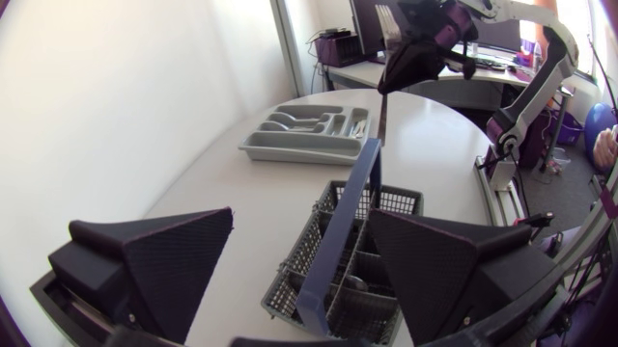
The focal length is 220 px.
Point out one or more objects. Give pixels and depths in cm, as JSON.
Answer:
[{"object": "basket", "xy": [350, 262], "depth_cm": 22.7}, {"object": "organizer", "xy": [303, 134], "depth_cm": 62.5}]

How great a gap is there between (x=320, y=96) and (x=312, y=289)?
921mm

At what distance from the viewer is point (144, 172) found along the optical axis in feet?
1.844

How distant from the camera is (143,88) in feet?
1.753

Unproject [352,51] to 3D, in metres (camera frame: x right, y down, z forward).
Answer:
(0.350, -0.698, 1.297)

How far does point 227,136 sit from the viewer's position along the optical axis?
2.798ft

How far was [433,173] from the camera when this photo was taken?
45.4 cm

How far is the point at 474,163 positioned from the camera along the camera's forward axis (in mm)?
418

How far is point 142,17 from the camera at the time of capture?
18.09 inches

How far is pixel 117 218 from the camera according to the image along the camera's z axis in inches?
18.09

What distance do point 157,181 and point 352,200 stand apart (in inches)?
26.42

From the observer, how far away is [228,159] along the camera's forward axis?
0.702 meters

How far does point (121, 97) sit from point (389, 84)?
0.675 m

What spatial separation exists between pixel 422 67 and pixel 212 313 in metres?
0.499

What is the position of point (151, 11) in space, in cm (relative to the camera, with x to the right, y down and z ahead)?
(-49.8, -49.0, 48.0)

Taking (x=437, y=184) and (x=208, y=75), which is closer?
(x=437, y=184)

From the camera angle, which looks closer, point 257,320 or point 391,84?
point 391,84

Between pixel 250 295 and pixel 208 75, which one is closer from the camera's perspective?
pixel 250 295
